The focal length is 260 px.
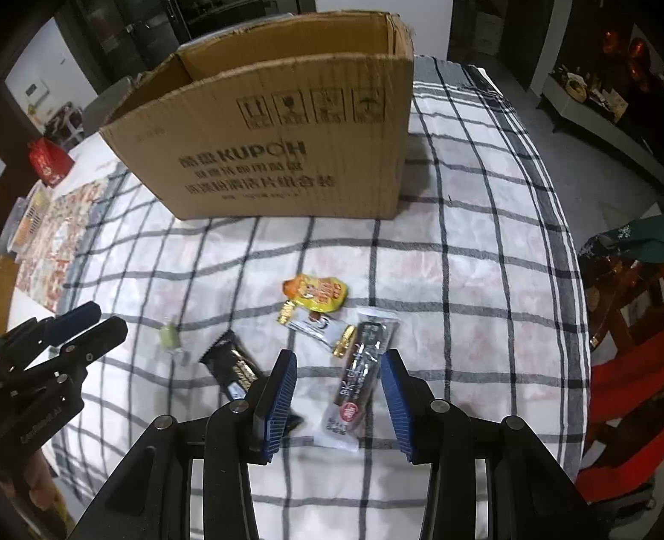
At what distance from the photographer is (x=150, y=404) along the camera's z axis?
0.612 feet

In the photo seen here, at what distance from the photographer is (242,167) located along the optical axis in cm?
17.7

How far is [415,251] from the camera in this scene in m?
0.22

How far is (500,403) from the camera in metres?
0.16

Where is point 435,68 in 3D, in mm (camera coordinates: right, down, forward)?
(189, -382, 357)

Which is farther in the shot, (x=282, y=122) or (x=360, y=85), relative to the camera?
(x=282, y=122)

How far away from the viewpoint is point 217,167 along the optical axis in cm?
17.8

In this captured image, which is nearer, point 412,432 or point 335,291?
point 412,432

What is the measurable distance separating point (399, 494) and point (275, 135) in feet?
0.87

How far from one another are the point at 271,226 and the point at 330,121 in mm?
130

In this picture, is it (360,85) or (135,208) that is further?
(135,208)

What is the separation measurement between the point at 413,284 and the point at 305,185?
0.378ft

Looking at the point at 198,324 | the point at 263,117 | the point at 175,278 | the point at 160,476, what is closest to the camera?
the point at 160,476

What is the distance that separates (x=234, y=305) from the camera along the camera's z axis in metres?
0.21

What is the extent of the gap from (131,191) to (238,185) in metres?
0.27

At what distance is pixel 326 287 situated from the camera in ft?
0.64

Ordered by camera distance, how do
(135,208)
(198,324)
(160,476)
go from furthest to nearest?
(135,208), (198,324), (160,476)

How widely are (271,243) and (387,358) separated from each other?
0.16 meters

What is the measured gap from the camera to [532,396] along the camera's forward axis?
15.2cm

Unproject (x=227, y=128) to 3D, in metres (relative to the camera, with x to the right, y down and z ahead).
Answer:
(-0.067, -0.091, 0.140)

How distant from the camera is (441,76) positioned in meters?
0.34

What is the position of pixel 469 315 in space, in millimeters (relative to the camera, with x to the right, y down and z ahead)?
(110, 35, 188)

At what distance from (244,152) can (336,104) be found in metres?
0.07
